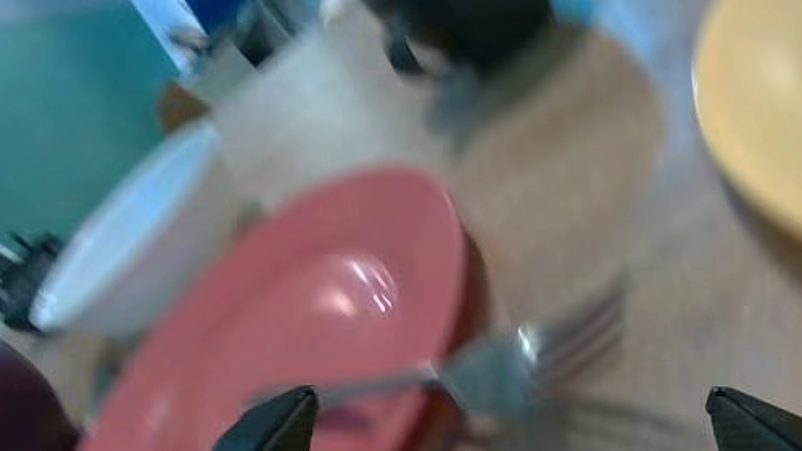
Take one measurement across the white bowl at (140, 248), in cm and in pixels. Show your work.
Physical span ≈ 12.1 cm
Endpoints: (68, 327), (223, 159)
Span in the image = sqrt((223 - 68)^2 + (327 - 159)^2) = 229 px
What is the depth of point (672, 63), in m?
0.228
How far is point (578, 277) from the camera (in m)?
0.189
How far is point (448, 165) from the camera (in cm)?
27.9
